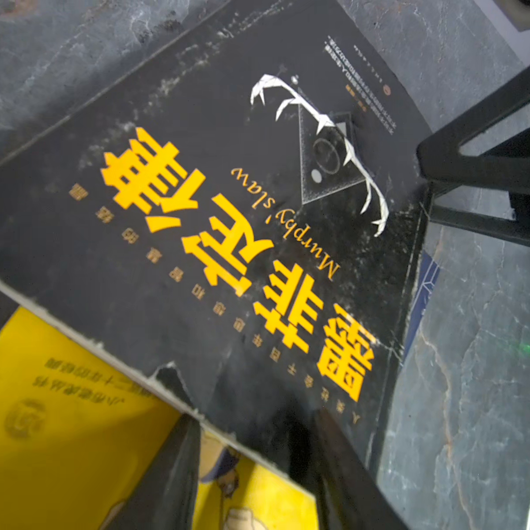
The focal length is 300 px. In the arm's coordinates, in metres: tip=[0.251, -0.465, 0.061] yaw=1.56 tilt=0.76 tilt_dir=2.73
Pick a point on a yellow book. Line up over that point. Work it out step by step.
Yellow book: at (35, 449)
Going straight down, the gripper lands at: (246, 433)
Offset right in the image ≈ -0.057 m
Offset up in the image ≈ 0.002 m
Image right, in the arm's axes = (cos(yaw), sin(yaw)) = (cos(1.56), sin(1.56)) = (0.011, 1.000)
Image up, in the arm's axes = (-sin(yaw), cos(yaw)) = (-1.000, 0.011)
Move = offset right × image right + offset up × image up = -0.057 × (0.011, 1.000) + 0.002 × (-1.000, 0.011) = (-0.003, -0.057) m
New position = tip + move = (0.251, -0.465) + (-0.003, -0.057) = (0.248, -0.522) m
Distance to move = √((-0.003)² + (-0.057)²) = 0.057 m
Lined up already (within 0.02 m)? 0.057 ≥ 0.02, so no
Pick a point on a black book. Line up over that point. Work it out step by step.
Black book: at (204, 227)
Going straight down, the gripper lands at: (246, 433)
Offset right in the image ≈ -0.016 m
Offset up in the image ≈ 0.062 m
Image right, in the arm's axes = (cos(yaw), sin(yaw)) = (cos(1.56), sin(1.56)) = (0.011, 1.000)
Image up, in the arm's axes = (-sin(yaw), cos(yaw)) = (-1.000, 0.011)
Move = offset right × image right + offset up × image up = -0.016 × (0.011, 1.000) + 0.062 × (-1.000, 0.011) = (-0.062, -0.015) m
New position = tip + move = (0.251, -0.465) + (-0.062, -0.015) = (0.189, -0.480) m
Distance to move = √((-0.062)² + (-0.015)²) = 0.064 m
Lined up already (within 0.02 m)? 0.064 ≥ 0.02, so no
